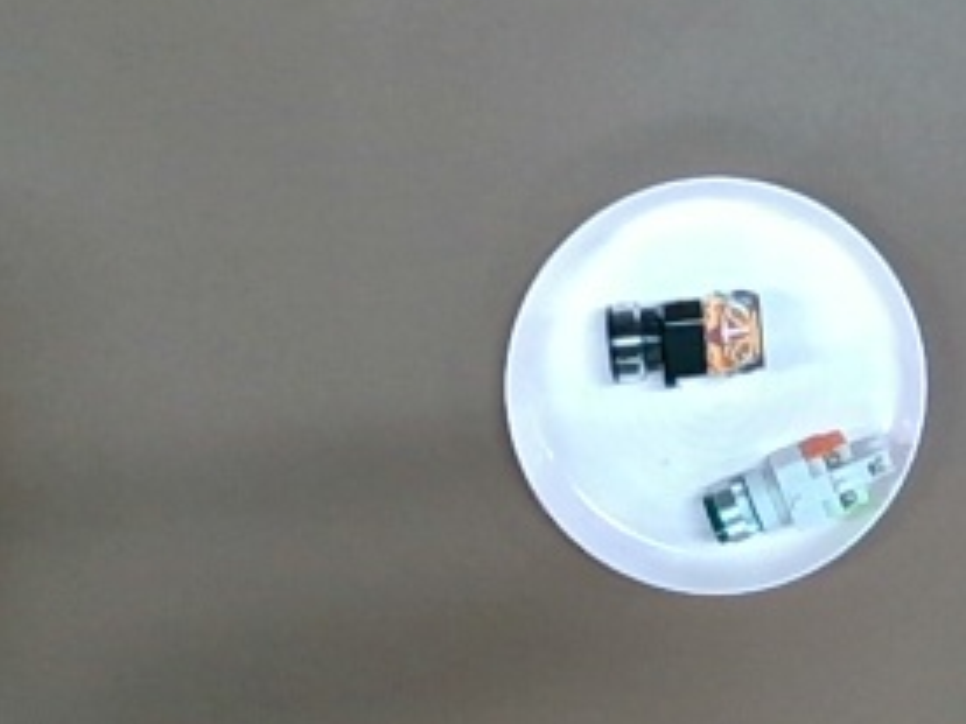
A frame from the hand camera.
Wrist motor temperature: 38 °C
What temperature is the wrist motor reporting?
The wrist motor is reporting 38 °C.

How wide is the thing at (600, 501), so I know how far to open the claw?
18.5 cm

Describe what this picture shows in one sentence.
A round white plate on a plain brownish-grey surface holds two small parts that look like electrical push-button switches, one with a black body and one with a pale body.

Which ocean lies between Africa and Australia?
The Indian Ocean lies between Africa and Australia.

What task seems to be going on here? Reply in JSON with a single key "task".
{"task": "possibly picking up or placing small parts"}

